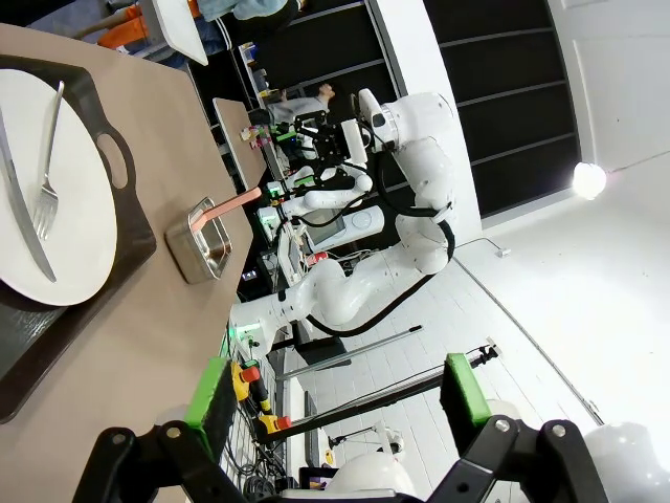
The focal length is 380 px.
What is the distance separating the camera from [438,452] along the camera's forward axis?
2.552 meters

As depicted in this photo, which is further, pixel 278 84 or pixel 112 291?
pixel 278 84

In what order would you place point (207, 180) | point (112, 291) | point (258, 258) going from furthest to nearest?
point (258, 258), point (207, 180), point (112, 291)

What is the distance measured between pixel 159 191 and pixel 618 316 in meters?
3.734

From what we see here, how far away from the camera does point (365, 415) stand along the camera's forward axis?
3.156 m

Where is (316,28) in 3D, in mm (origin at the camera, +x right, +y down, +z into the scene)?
(-229, -3016, 4411)

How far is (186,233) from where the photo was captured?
1.913 ft

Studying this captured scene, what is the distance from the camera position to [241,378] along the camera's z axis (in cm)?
92.9

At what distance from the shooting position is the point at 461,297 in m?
4.186

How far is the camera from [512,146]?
5091 millimetres

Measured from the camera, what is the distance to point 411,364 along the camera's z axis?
3.510 metres

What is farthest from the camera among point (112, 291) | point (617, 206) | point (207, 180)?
point (617, 206)

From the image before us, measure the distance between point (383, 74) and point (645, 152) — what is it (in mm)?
3747

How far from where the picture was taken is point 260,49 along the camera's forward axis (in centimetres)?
443.4

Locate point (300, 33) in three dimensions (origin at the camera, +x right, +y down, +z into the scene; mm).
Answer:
(-435, -2950, 4409)

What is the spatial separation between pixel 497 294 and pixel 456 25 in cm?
363.3

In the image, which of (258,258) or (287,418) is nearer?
(287,418)

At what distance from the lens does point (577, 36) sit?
4076 millimetres

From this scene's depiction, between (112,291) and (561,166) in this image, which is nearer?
(112,291)

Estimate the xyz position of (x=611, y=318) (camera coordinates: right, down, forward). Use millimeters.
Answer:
(2583, 564, 2848)

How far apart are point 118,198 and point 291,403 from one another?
1.089 m

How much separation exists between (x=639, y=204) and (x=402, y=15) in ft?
13.661

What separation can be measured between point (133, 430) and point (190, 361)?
7.79 inches
